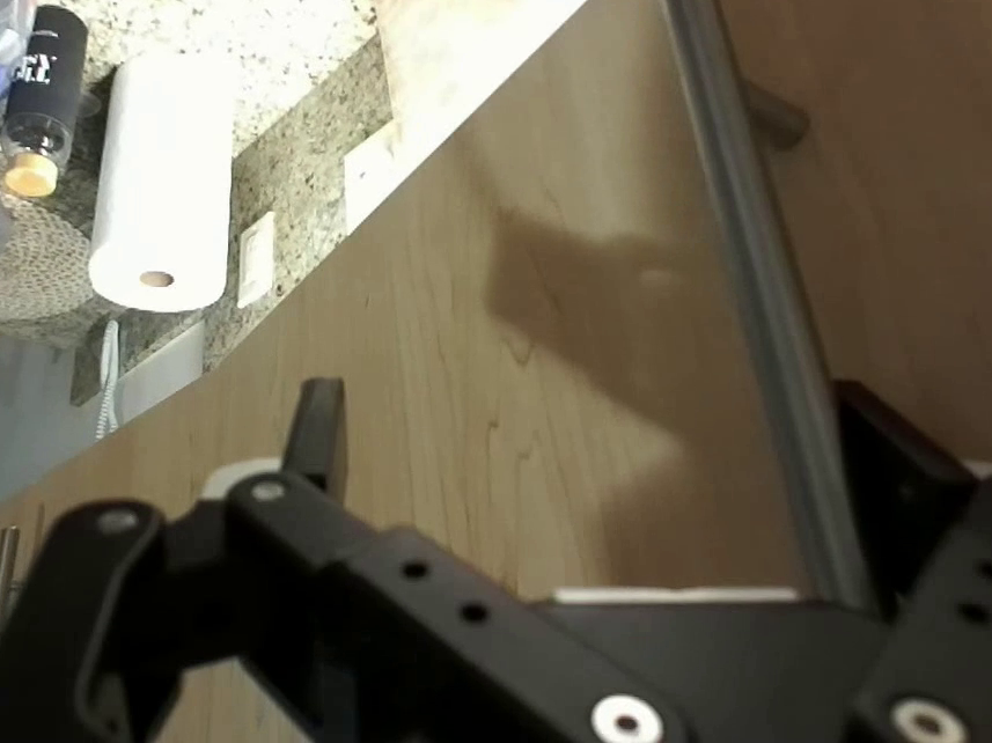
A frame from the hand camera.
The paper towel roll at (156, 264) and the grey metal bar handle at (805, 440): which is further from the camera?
paper towel roll
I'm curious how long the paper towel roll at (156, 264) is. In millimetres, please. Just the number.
327
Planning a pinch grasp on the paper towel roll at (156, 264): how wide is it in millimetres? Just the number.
152
